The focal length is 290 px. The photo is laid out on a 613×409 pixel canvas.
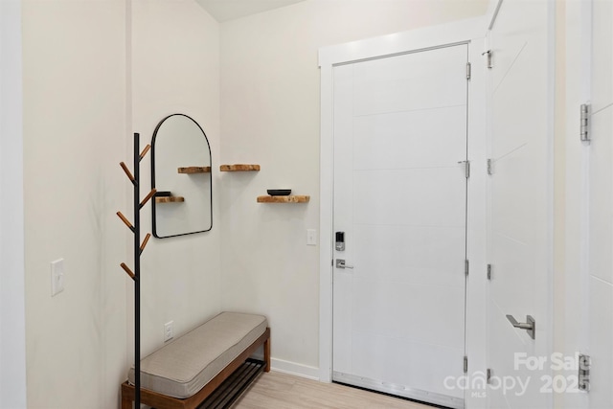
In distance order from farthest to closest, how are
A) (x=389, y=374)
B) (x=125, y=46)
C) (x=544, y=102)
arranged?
(x=389, y=374)
(x=125, y=46)
(x=544, y=102)

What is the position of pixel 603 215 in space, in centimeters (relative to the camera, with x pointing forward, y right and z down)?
(68, 70, 3)

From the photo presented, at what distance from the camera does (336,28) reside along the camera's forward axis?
2.12 m

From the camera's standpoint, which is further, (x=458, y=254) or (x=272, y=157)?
(x=272, y=157)

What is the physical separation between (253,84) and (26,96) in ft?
4.95

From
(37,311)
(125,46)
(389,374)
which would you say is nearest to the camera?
(37,311)

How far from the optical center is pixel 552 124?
896mm

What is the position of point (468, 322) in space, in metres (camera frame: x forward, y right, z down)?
(1.80, 1.02, 0.74)

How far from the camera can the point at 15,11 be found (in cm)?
65

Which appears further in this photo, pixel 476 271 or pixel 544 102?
pixel 476 271

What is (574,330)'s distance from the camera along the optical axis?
2.53 ft

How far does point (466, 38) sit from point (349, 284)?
70.4 inches

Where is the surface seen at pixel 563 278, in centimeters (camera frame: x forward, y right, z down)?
(84, 75, 22)

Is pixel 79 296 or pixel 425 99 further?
pixel 425 99

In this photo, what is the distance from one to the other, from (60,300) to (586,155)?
203 centimetres

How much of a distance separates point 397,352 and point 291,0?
2.71 m

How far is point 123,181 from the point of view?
1.68 metres

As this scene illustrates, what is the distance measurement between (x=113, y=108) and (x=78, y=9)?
1.54 feet

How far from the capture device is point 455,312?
1.84 meters

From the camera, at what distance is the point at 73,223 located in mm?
1391

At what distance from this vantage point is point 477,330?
1.78 m

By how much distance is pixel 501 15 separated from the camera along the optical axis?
146cm

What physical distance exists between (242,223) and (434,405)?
1.90 m
